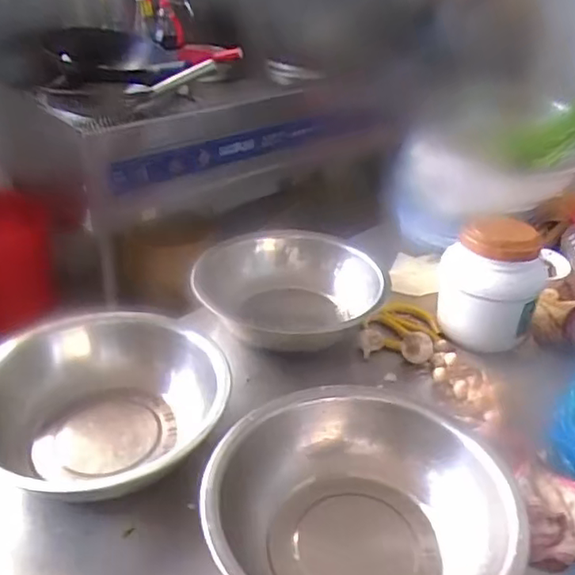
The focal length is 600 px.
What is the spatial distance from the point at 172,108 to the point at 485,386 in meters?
1.382

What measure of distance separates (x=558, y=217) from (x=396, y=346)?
48.7 cm

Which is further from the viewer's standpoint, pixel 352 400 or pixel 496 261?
pixel 496 261

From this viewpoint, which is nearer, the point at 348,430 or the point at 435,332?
the point at 348,430

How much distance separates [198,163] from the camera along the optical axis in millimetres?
1850

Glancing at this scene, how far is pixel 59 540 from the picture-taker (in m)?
0.573

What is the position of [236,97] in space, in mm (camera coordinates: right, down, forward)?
(-171, -638, 2013)

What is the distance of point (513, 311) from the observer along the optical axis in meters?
0.796

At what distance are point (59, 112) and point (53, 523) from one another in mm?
1292

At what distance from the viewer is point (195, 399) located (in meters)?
0.687

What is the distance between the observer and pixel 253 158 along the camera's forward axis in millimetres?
2073

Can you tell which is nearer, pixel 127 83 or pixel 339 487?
pixel 339 487

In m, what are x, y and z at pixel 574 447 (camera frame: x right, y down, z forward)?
(0.293, 0.164, 0.614)

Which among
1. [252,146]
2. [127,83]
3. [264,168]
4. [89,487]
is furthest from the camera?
[264,168]

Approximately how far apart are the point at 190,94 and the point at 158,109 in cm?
18.9

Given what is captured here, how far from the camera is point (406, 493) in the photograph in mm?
622

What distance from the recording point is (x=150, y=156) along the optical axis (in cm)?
176.1

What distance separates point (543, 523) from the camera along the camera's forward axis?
58.8 cm

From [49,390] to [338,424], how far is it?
0.326 meters

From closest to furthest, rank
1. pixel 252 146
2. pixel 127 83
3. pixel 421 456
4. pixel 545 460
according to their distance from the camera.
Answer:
pixel 421 456 < pixel 545 460 < pixel 127 83 < pixel 252 146

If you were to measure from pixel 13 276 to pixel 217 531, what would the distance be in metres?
1.845

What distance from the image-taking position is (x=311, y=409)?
25.34 inches

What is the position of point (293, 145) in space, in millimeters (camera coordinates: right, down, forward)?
(22, -525, 2220)
